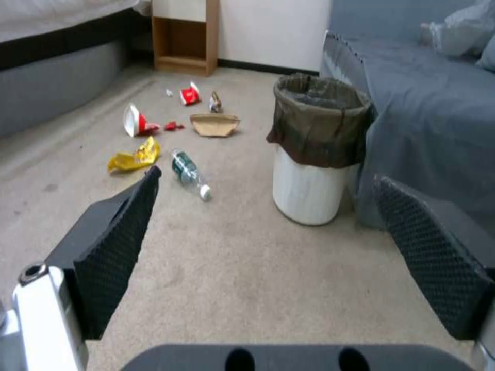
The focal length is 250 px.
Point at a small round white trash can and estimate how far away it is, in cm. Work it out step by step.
Pixel: (308, 191)
Endpoints: (273, 178), (340, 200)
Apparent span = sqrt((340 - 273)^2 + (200 - 178)^2) = 71 px
Real span ≈ 18.8 cm
Depth = focal length * real span / apparent span = 250 * 18.8 / 71 = 66.2 cm
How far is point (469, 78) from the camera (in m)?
0.771
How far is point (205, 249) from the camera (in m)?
0.595
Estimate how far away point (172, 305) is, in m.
0.475
